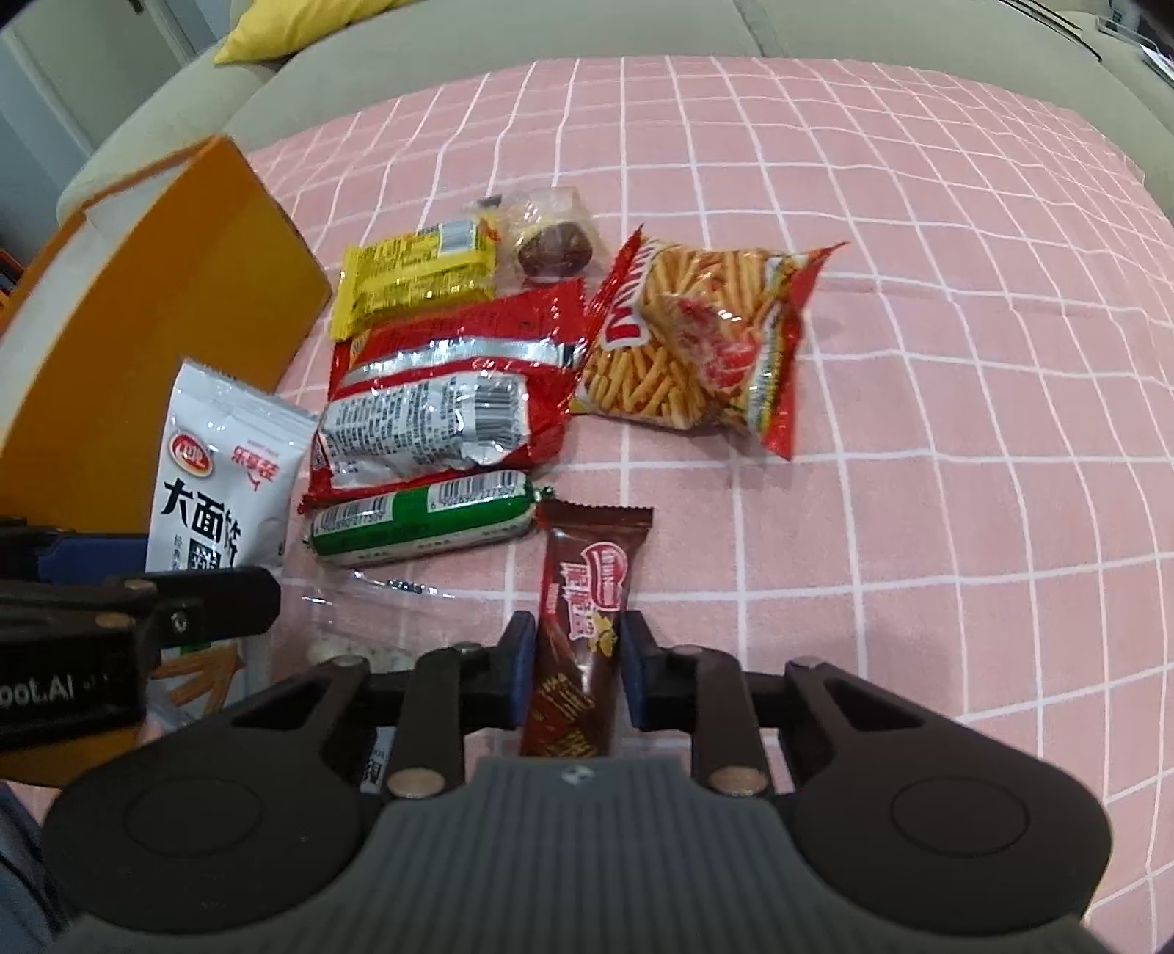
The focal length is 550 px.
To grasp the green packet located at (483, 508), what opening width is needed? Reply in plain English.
To fit around the green packet located at (483, 508), the fingers should spread 2.3 centimeters.
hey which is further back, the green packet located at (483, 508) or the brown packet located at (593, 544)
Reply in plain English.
Between the green packet located at (483, 508) and the brown packet located at (593, 544), the one lying at greater depth is the green packet.
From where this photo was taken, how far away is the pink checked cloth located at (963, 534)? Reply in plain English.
In camera coordinates, the pink checked cloth located at (963, 534) has a depth of 15.6 centimeters.
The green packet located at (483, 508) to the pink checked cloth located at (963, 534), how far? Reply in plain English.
The green packet located at (483, 508) and the pink checked cloth located at (963, 534) sit about 16.4 centimeters from each other.
